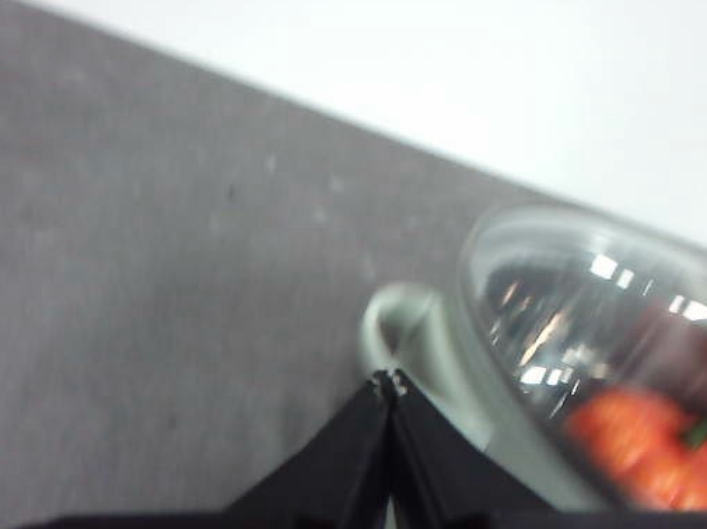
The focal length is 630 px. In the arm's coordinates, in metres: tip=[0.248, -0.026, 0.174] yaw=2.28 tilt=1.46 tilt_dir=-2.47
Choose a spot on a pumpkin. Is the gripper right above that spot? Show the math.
Pumpkin: pixel (658, 455)
Where the gripper would land: below the image
Offset right in the image ≈ 0.158 m
Offset up in the image ≈ 0.109 m
Image right, in the arm's axes = (cos(yaw), sin(yaw)) = (cos(2.28), sin(2.28)) = (-0.651, 0.759)
Image up, in the arm's axes = (-sin(yaw), cos(yaw)) = (-0.759, -0.651)
Move = offset right × image right + offset up × image up = 0.158 × (-0.651, 0.759) + 0.109 × (-0.759, -0.651) = (-0.186, 0.049) m
New position = tip + move = (0.248, -0.026) + (-0.186, 0.049) = (0.062, 0.023) m
Length of the move = √((-0.186)² + 0.049²) = 0.192 m
Lined up (within 0.02 m)? 0.192 ≥ 0.02, so no
